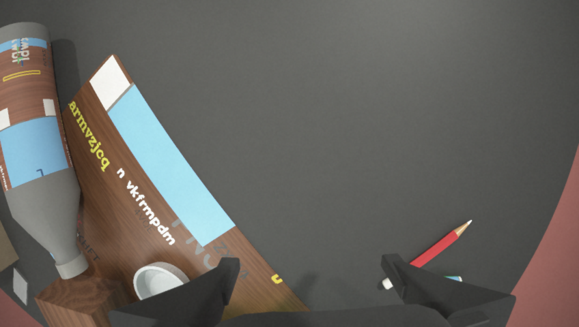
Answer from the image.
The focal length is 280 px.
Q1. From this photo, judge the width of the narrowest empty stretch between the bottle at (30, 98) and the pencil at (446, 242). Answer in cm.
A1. 24.8 centimetres.

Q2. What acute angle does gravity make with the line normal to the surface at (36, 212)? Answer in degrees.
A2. 44°.

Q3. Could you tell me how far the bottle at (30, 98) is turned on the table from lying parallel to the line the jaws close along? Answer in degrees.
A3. 76°.

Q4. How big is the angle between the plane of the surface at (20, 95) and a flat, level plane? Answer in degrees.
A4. 55°.

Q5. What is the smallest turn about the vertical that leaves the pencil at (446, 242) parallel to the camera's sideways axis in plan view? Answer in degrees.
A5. 38°.

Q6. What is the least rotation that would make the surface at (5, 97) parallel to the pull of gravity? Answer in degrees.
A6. 58°.

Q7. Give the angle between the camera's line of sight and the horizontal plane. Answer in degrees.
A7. 79°.

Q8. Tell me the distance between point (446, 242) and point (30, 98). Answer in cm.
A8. 33.7 centimetres.

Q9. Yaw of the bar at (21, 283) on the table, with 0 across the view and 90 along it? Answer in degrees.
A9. 53°.

